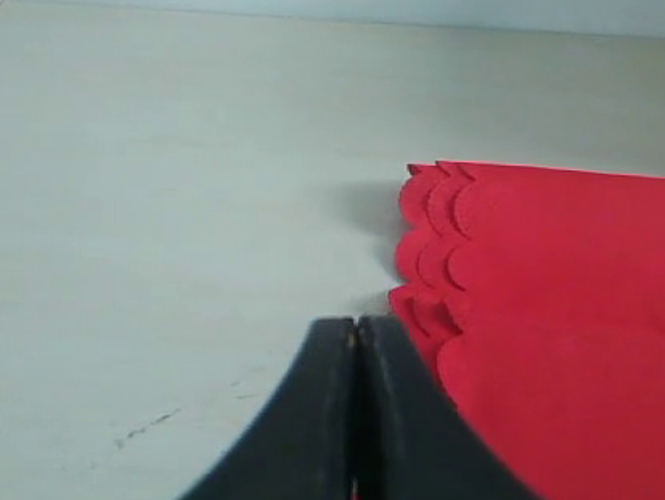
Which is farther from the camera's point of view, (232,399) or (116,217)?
(116,217)

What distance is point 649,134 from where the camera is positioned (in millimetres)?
522

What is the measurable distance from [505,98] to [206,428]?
336 mm

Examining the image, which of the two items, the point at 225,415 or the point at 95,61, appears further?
the point at 95,61

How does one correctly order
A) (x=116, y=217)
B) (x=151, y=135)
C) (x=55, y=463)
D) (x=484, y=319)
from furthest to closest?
1. (x=151, y=135)
2. (x=116, y=217)
3. (x=484, y=319)
4. (x=55, y=463)

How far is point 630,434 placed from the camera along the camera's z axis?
0.322m

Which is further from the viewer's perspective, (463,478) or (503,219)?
(503,219)

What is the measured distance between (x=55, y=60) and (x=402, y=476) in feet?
1.945

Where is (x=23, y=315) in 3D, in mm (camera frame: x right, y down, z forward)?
(-147, 30, 389)

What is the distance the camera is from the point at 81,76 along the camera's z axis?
1.909 ft

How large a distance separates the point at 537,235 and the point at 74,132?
30.5cm

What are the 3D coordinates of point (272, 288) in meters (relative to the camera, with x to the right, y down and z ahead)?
(-0.030, 0.019, 0.404)

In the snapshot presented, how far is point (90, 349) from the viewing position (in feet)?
1.221

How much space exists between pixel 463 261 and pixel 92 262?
7.57 inches

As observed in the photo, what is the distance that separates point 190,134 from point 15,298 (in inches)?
6.63

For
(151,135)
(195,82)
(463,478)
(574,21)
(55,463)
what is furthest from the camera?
(574,21)

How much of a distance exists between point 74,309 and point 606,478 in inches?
9.81

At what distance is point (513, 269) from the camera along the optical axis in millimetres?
401

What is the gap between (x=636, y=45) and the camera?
0.631 metres

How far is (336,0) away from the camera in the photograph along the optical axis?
0.656 metres

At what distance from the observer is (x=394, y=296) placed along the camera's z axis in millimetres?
392

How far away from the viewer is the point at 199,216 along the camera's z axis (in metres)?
0.451

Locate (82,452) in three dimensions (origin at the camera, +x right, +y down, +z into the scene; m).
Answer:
(-0.099, 0.079, 0.330)
